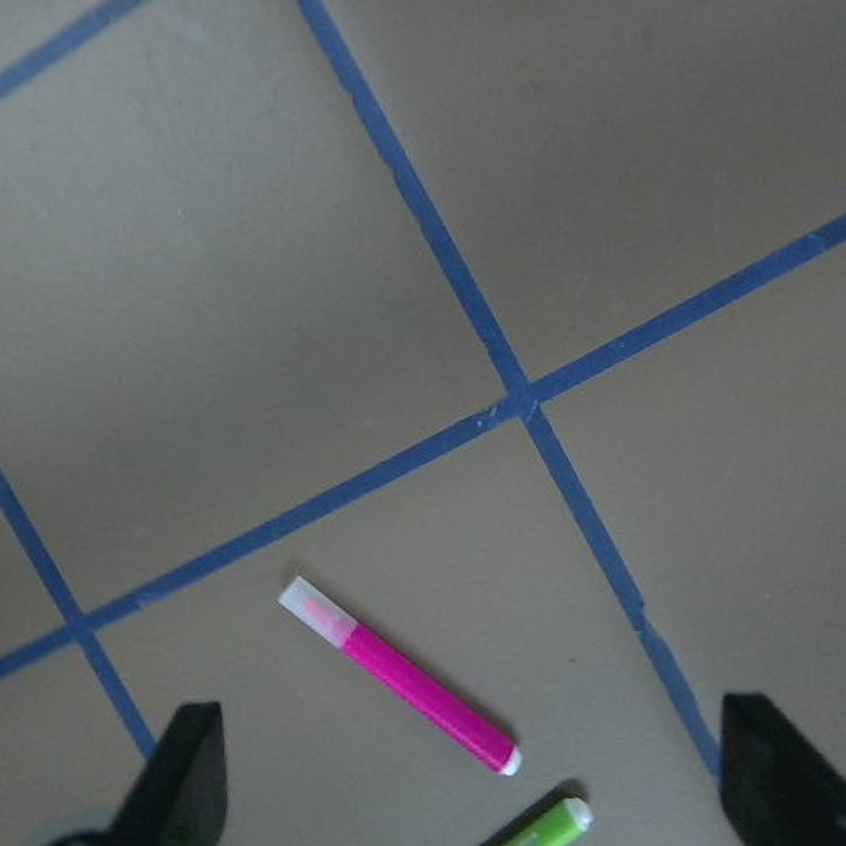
The pink pen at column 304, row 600 is how far from the camera?
=> 38.1 cm.
Estimate how far the pink pen sits to the left or right of the gripper tips.
=> 6.1 cm left to line up with the pink pen.
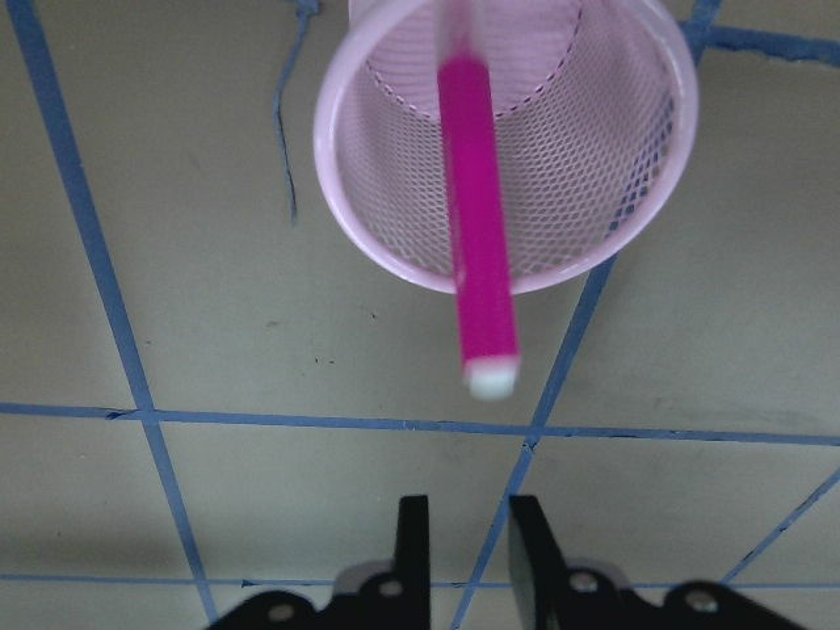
The pink pen is how far from the camera?
=> 16.5 cm.
Estimate how far the pink pen sits to the left or right of the gripper tips.
=> 0.2 cm right to line up with the pink pen.
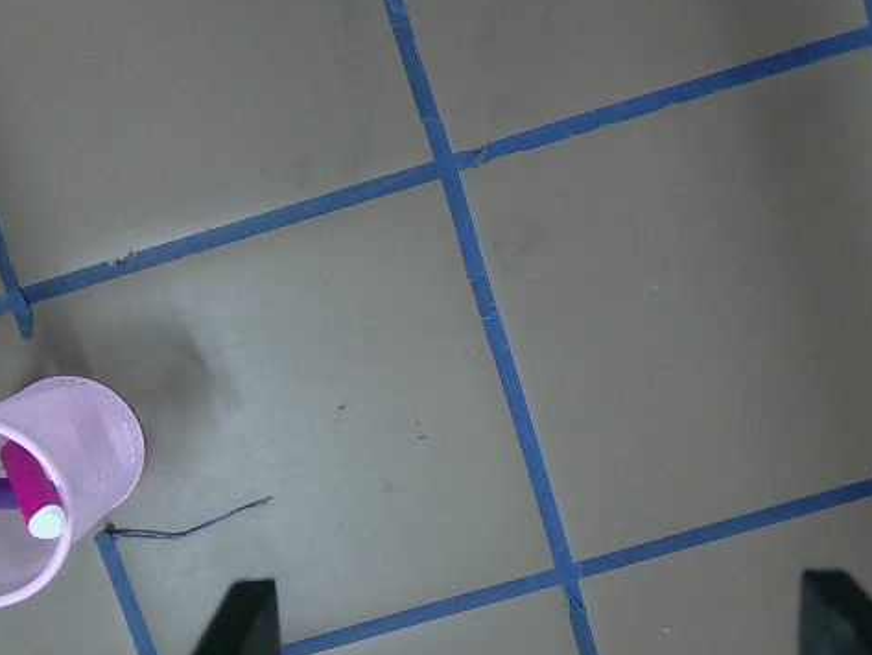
The pink pen is how far from the camera?
=> 39.8 cm.
Estimate how far the pink pen sits to the left or right of the gripper tips.
=> 21.3 cm left to line up with the pink pen.
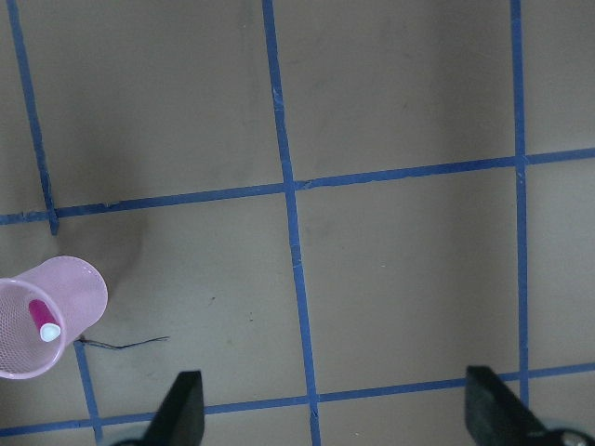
The pink pen is how far from the camera?
=> 34.8 cm.
Estimate how far the pink pen sits to the left or right of the gripper tips.
=> 21.6 cm left to line up with the pink pen.
